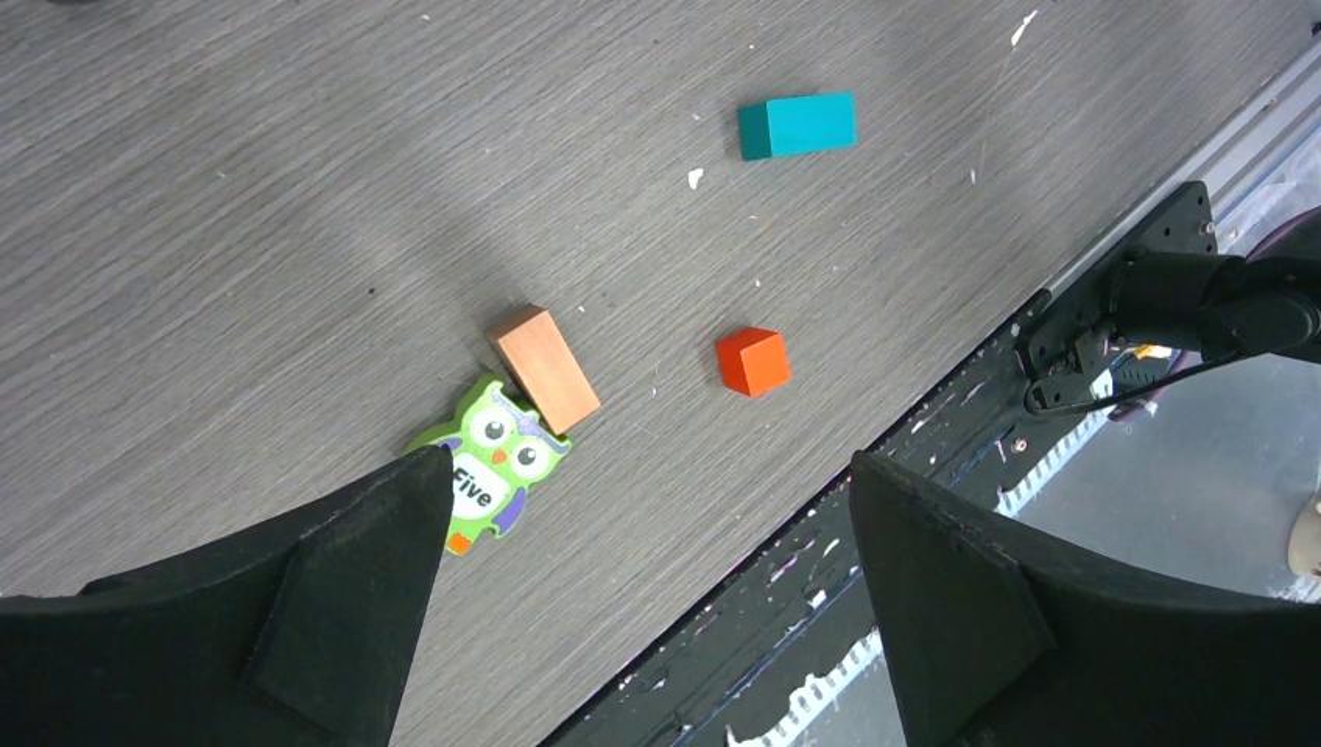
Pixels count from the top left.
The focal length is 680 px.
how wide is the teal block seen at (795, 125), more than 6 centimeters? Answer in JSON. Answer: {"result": false}
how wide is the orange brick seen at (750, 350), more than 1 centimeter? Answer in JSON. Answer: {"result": true}
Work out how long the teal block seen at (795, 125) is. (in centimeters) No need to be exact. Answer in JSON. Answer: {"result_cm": 5}
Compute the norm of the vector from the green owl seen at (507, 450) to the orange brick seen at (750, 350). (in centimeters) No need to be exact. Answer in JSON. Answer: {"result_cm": 12}
